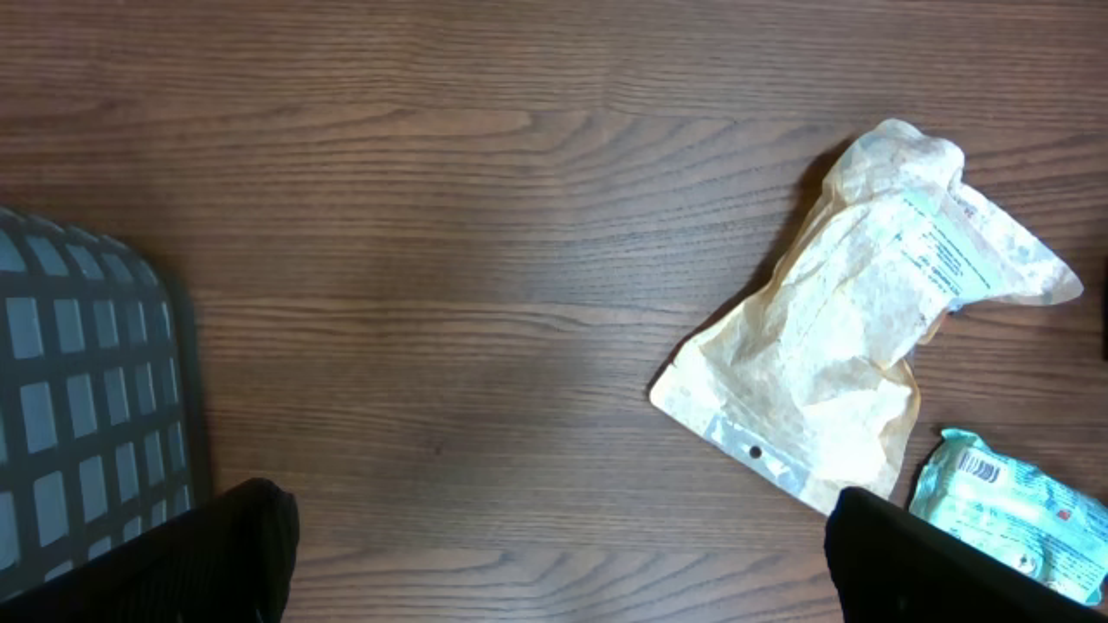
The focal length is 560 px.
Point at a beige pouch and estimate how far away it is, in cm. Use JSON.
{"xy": [786, 383], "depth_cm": 33.1}
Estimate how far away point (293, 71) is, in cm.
35.5
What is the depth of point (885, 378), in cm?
33.1
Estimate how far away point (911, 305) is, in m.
0.315
